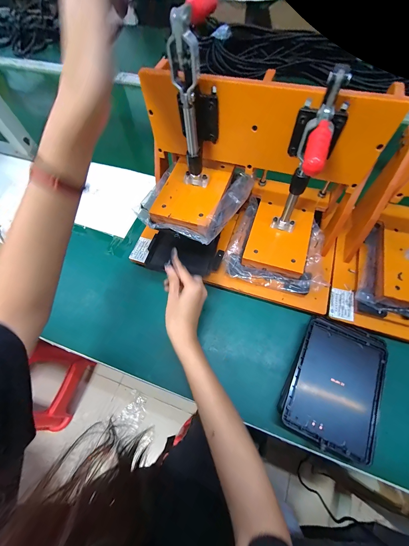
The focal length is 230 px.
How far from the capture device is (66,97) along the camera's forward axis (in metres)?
0.20

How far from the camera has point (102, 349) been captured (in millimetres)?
402

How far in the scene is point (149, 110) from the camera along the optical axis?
1.153 ft

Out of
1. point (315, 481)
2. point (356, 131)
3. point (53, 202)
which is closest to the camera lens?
point (53, 202)

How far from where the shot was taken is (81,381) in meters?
1.05

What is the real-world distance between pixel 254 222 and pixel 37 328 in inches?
14.50

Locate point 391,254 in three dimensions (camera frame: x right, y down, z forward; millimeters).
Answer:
(314, -30, 378)

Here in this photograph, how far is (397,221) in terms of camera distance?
410 millimetres

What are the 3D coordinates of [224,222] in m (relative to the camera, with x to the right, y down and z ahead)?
(0.031, -0.077, 0.355)

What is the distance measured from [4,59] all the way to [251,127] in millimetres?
1419

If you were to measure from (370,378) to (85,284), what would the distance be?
1.713ft

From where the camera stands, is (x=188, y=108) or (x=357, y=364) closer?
(x=188, y=108)

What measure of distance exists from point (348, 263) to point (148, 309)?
1.277ft

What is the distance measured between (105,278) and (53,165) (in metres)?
0.28

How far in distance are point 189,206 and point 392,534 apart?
2.436 ft

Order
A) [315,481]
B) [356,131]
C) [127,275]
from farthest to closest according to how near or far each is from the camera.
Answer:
[315,481]
[127,275]
[356,131]

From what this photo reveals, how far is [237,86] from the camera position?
11.26 inches

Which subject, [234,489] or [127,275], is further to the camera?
[127,275]

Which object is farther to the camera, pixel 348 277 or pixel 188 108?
pixel 348 277

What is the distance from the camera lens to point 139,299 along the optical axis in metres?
0.45

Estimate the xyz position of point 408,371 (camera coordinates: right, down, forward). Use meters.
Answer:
(0.373, 0.181, 0.402)

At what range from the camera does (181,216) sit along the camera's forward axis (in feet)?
1.18

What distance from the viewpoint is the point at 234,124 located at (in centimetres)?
32.7
